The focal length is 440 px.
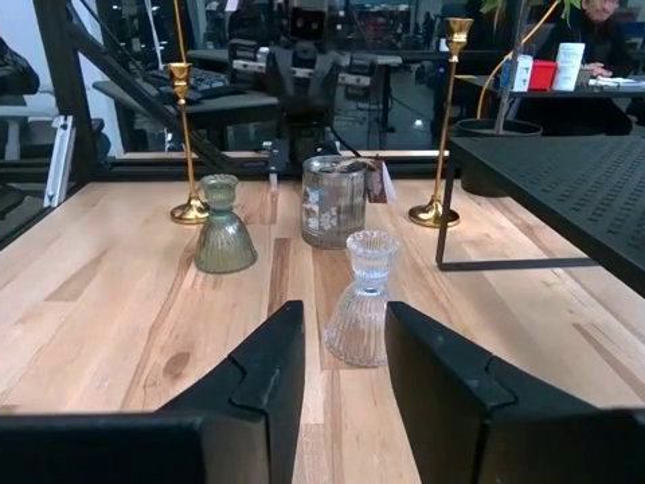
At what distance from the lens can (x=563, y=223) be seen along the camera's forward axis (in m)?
0.253

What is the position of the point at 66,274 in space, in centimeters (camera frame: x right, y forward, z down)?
(-27.1, 44.9, 3.5)

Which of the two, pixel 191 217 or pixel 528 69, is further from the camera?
pixel 528 69

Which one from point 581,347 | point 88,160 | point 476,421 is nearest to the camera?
point 476,421

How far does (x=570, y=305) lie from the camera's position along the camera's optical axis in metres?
0.415

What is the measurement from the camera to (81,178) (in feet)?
2.305

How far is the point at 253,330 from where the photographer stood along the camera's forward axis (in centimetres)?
37.5

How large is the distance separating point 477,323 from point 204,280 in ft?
0.876

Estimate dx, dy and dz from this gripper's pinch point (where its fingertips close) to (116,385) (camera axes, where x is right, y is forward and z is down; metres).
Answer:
(-0.158, 0.202, 0.086)

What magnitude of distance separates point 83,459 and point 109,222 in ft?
1.978

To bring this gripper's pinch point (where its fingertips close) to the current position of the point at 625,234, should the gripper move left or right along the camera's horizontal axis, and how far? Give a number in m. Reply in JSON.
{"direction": "right", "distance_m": 0.152}

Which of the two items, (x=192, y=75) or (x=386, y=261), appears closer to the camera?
(x=386, y=261)

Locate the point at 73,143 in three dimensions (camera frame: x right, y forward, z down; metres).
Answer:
(-0.396, 0.674, -0.157)

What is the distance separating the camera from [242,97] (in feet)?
3.581

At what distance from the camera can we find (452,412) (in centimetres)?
6.9

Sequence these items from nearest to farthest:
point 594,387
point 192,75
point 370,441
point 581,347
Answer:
point 370,441 → point 594,387 → point 581,347 → point 192,75

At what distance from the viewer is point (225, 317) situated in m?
0.388

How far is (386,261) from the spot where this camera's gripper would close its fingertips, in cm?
21.7

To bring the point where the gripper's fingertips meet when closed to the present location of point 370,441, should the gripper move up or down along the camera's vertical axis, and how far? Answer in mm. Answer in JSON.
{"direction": "down", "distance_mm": 107}

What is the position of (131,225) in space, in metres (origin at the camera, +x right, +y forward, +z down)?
(-0.253, 0.565, -0.022)

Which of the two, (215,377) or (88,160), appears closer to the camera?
(215,377)

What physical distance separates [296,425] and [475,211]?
0.587m

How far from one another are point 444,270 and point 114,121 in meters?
2.761

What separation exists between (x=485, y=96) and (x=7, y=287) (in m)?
2.395

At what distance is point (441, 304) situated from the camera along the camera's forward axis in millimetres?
414

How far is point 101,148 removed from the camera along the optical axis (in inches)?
29.00

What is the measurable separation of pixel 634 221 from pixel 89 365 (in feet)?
1.249
